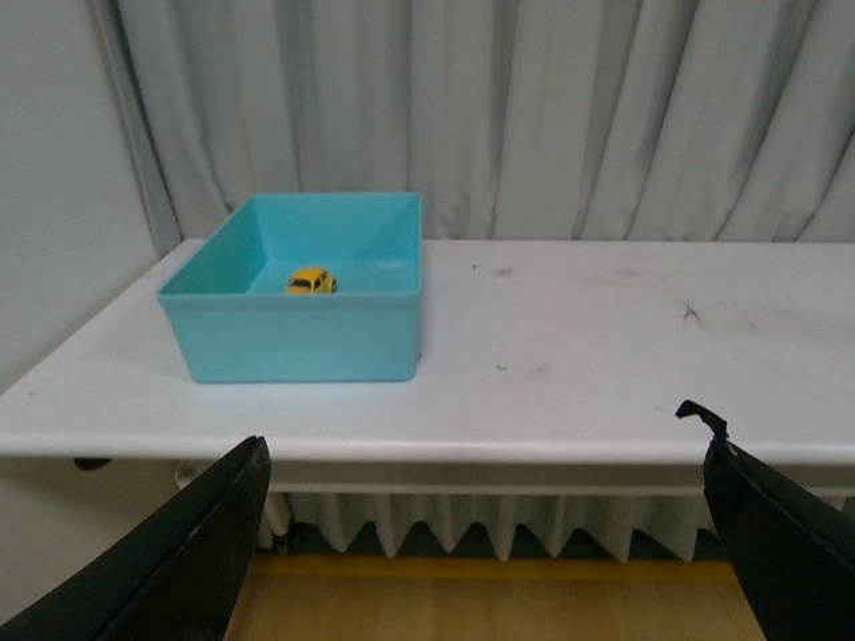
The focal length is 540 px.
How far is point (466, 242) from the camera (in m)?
0.80
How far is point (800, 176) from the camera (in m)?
0.72
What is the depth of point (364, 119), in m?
0.71
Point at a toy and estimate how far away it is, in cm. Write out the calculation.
Position in the image: (310, 279)
Edge pixels: (289, 279), (334, 279)
Apparent size = 334 - 289 = 45 px
Real size ≈ 5.5 cm
Distance from the camera = focal length · real size / apparent size = 540 · 5.5 / 45 = 66.0 cm
